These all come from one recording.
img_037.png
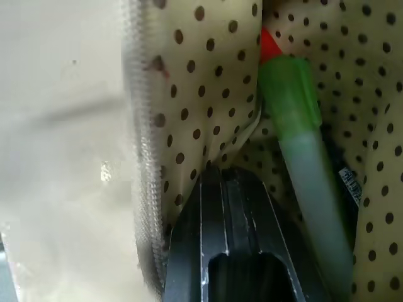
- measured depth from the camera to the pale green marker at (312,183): 9.1 centimeters
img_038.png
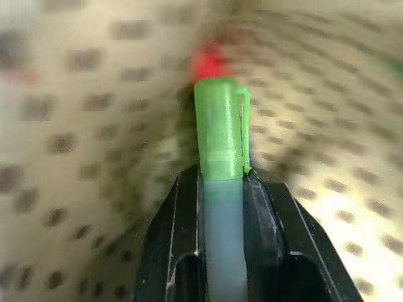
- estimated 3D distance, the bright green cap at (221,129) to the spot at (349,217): 6.1 centimeters
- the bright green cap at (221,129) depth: 8.7 centimeters
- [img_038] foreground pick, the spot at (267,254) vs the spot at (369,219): the spot at (267,254)
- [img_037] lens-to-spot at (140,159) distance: 6.4 centimeters
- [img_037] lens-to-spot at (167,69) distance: 6.1 centimeters
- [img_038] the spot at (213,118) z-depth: 8.7 centimeters
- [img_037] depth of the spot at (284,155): 9.6 centimeters
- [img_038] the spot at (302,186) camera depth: 10.4 centimeters
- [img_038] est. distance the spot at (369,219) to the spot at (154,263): 8.4 centimeters
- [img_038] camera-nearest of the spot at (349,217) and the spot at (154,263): the spot at (154,263)
